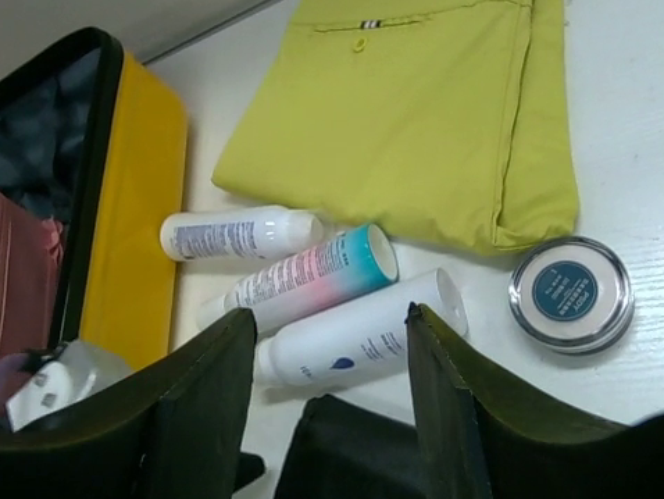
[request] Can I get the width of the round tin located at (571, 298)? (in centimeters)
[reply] 6.4
